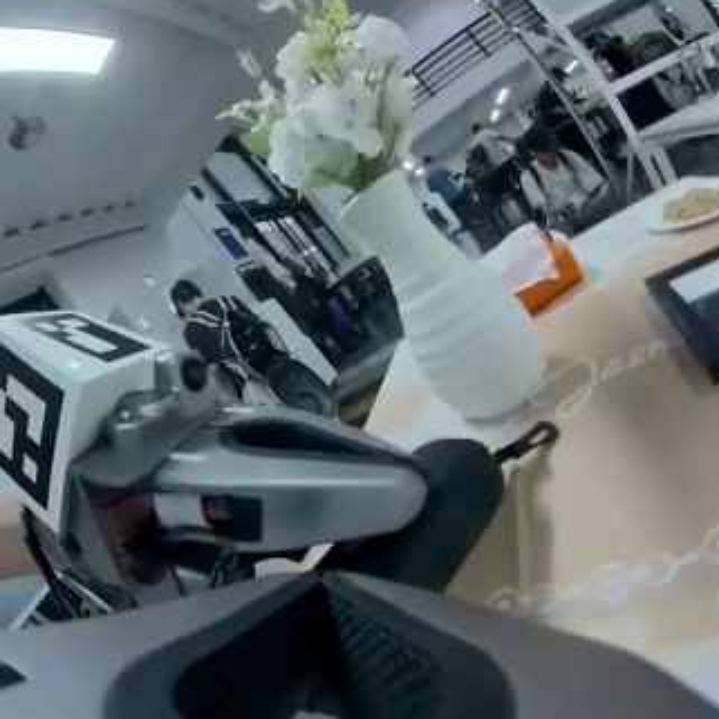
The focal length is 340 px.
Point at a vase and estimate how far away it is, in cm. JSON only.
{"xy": [469, 332], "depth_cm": 22.7}
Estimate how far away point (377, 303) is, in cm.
415.7
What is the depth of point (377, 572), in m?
0.118
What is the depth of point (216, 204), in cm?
382.4
